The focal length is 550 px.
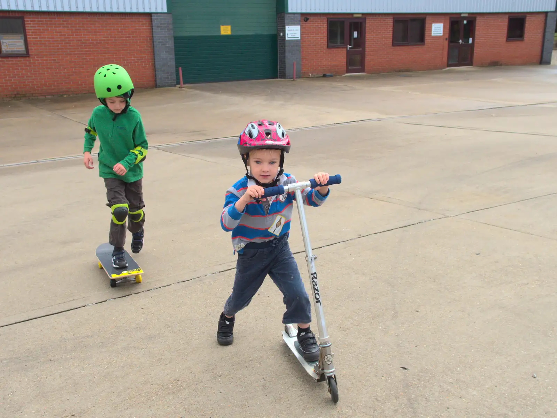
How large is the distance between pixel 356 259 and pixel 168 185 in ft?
11.7

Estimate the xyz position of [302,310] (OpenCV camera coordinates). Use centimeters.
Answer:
(14, 60, 321)

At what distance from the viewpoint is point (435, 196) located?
21.8 ft

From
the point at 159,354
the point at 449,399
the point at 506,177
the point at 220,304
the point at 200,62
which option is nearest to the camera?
the point at 449,399

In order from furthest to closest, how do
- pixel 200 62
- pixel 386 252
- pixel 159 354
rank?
1. pixel 200 62
2. pixel 386 252
3. pixel 159 354

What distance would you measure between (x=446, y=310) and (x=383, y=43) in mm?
22859

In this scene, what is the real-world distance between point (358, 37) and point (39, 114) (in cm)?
1466

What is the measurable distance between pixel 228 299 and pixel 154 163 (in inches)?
235

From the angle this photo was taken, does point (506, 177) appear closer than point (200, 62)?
Yes

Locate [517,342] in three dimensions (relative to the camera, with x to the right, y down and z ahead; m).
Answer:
(1.50, 0.84, 3.45)

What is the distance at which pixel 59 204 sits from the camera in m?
6.77

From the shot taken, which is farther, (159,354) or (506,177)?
(506,177)

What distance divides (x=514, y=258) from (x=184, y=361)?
302 cm

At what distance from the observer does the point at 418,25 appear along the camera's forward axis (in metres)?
25.9

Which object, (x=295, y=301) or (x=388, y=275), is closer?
(x=295, y=301)

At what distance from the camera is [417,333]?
3590 mm

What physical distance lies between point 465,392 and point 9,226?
499 centimetres

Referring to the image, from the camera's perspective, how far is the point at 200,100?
17.0m

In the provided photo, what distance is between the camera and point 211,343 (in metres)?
3.57

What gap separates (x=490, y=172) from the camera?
766 centimetres

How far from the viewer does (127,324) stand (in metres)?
3.82

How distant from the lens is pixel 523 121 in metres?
12.0

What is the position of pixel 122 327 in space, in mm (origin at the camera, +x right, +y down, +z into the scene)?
(-1079, 816, 3791)
